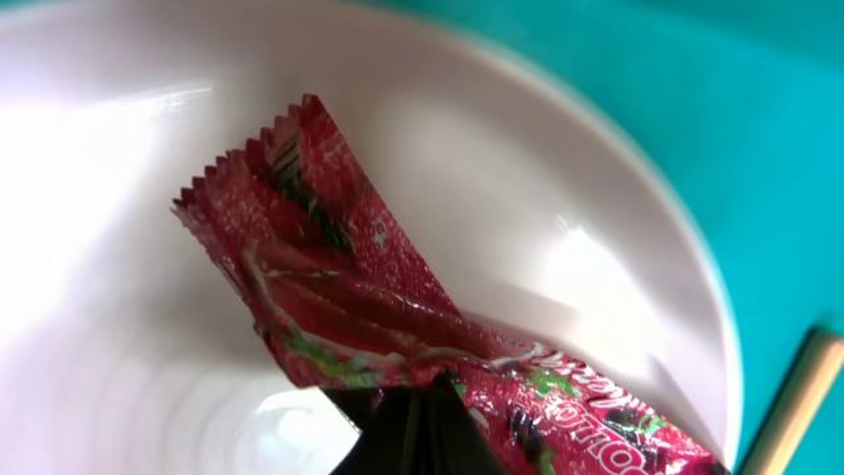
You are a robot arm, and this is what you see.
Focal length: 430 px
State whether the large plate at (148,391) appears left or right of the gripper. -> Left.
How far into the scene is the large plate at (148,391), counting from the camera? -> 4.0 inches.
